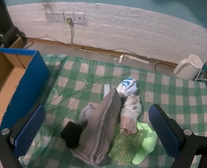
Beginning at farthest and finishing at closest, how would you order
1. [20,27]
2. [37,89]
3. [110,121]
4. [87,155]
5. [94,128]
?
[20,27] > [37,89] > [110,121] > [94,128] > [87,155]

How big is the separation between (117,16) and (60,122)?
68.1 centimetres

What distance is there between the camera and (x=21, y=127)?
70 mm

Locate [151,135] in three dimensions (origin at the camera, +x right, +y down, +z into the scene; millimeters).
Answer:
(133, 146, 314)

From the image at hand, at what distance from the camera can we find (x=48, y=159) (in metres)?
0.273

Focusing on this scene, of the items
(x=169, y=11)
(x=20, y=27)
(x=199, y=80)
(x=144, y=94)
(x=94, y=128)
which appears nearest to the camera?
(x=94, y=128)

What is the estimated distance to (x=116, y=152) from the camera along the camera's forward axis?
30.1 cm

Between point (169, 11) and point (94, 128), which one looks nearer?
point (94, 128)

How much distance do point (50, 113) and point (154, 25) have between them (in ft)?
2.440

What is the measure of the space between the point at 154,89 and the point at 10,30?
1244 mm

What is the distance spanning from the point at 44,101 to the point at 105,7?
64.1cm

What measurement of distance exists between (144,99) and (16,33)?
1.201 m

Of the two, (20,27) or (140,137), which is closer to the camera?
(140,137)

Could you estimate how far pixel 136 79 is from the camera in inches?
16.54

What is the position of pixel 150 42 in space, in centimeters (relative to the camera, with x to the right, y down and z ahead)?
(33.6, -28.1, 80.5)

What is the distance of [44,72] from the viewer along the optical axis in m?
0.391

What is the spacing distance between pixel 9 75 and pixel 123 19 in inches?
27.99

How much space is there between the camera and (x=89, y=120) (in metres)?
0.289

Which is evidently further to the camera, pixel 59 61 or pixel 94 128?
pixel 59 61

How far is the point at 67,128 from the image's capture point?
0.305 metres

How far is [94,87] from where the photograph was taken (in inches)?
16.09

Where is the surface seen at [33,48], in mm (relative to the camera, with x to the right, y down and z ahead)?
(-660, -327, 1024)

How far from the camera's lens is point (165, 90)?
0.406 meters
